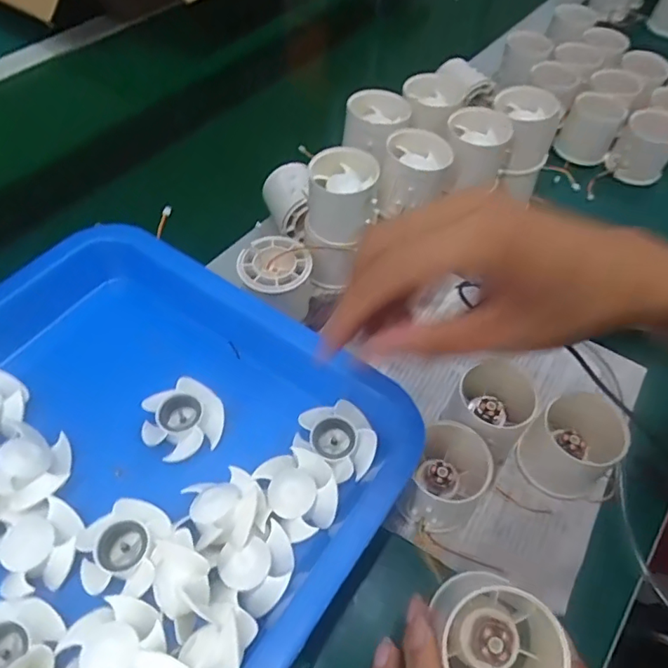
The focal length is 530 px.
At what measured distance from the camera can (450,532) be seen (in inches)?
13.24

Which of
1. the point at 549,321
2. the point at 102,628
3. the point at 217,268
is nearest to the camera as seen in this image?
the point at 549,321

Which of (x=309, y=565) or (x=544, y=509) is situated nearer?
(x=309, y=565)

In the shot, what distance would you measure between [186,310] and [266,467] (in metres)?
0.128

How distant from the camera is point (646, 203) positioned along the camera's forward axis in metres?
0.566

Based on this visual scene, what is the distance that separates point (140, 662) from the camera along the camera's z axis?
20.6 cm

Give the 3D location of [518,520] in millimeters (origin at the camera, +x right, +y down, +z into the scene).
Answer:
(120, 122, 342)

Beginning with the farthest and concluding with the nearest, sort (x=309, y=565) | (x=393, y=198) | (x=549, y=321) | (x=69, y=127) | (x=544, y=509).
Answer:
(x=69, y=127)
(x=393, y=198)
(x=544, y=509)
(x=309, y=565)
(x=549, y=321)

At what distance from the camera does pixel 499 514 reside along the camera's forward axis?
34.3cm

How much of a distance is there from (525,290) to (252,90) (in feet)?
2.522

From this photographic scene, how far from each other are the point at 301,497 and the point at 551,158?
47.3 cm

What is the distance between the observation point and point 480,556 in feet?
1.085

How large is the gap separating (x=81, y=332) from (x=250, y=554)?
0.198 m

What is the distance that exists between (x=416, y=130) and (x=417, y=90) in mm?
70

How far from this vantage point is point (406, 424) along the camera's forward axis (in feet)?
0.917

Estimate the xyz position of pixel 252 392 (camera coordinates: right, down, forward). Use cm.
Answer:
(-5.0, 3.6, 32.2)

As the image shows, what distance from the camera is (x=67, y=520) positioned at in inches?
10.23

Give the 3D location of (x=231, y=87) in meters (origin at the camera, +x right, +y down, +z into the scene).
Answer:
(-0.161, -0.387, 0.824)

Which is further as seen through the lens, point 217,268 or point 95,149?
point 95,149

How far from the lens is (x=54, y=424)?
324mm

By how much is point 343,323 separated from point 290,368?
105mm

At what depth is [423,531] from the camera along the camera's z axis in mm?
334

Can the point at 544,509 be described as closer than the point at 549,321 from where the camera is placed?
No
